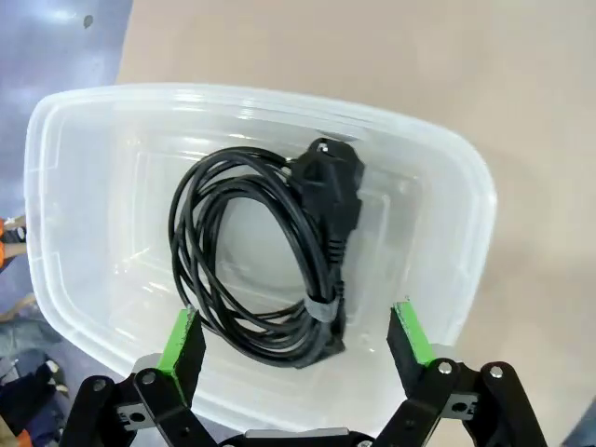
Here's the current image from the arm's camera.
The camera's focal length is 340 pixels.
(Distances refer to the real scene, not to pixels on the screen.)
Measured point to point, the point at (x=187, y=62) and the point at (x=305, y=144) are 0.144 metres apart.
Measured point to point, the point at (x=415, y=198) and the point at (x=508, y=357) are 0.181 metres apart.
Measured point to point, the point at (x=565, y=308) and the point at (x=527, y=95) are 0.193 metres apart.
The point at (x=508, y=357) is at a depth of 0.261 metres.
The depth of the point at (x=187, y=62) exceeds that of the point at (x=527, y=95) by 0.070 metres.
Seen from the camera, the point at (x=111, y=220) lies at a depth of 0.315 metres.
The camera depth at the point at (x=565, y=308) is 0.236 metres.
In this image, the depth of the point at (x=305, y=144) is roughly 0.258 metres.
